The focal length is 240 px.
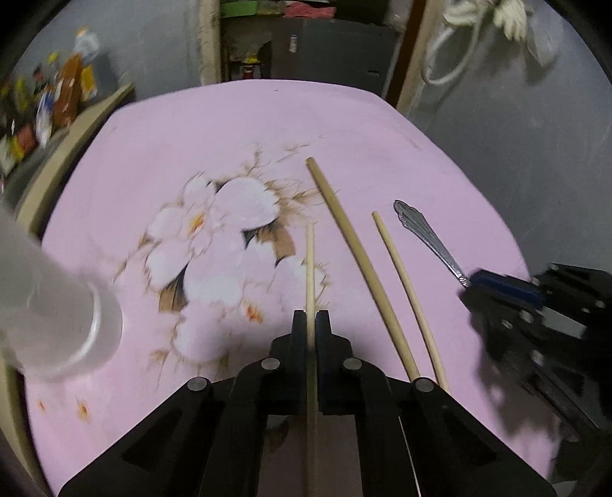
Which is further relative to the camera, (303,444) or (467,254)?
(467,254)

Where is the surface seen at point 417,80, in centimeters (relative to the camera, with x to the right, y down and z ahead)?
(40.8, -65.7, 61.2)

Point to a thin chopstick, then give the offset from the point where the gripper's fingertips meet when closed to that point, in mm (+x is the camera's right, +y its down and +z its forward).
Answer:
(310,260), offset (2, -33, 15)

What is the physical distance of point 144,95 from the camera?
1.402ft

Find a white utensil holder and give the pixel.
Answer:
(57, 306)

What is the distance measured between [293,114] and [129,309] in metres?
0.250

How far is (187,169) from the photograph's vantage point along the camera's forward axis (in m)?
0.174

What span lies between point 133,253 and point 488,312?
238mm

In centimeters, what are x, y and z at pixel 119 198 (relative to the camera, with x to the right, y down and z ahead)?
(-16.7, -5.3, 15.5)

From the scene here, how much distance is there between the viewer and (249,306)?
0.400 feet

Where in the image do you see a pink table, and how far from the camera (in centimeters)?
[344, 126], 23.3 centimeters

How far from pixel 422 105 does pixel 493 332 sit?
93.6 cm

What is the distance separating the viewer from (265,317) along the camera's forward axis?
4.74 inches

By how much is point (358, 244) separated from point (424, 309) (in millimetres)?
60

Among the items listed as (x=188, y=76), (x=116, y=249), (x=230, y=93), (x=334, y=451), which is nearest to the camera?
(x=334, y=451)

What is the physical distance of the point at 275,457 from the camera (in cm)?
8.2

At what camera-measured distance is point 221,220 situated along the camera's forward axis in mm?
149

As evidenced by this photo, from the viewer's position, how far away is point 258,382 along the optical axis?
0.230 feet

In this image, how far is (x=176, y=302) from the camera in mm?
118

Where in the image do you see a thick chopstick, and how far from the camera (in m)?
(352, 248), 0.151 m

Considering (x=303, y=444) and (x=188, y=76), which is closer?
(x=303, y=444)
